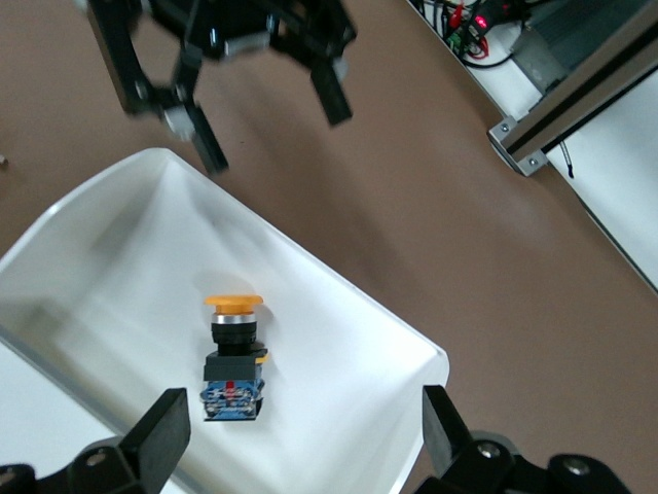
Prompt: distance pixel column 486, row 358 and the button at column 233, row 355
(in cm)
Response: 35.0 centimetres.

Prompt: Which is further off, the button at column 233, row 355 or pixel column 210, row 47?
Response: The button at column 233, row 355.

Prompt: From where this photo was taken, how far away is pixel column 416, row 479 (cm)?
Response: 46.4 centimetres.

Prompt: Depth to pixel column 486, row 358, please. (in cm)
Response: 48.6 centimetres.

